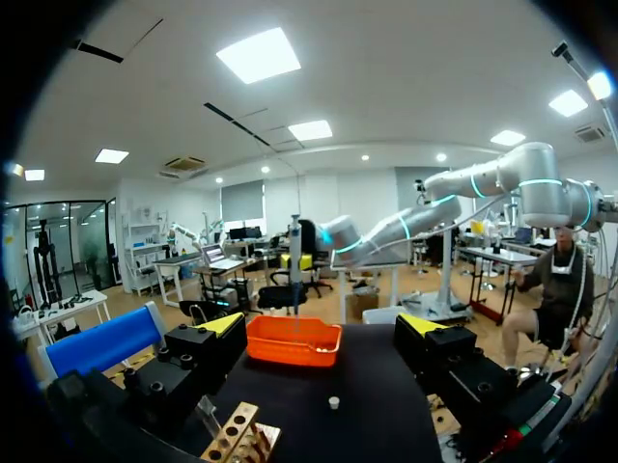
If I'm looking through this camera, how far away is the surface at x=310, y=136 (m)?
3.09 m.
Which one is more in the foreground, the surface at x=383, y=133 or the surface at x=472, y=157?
The surface at x=383, y=133.
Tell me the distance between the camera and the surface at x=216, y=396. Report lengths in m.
0.34 m.
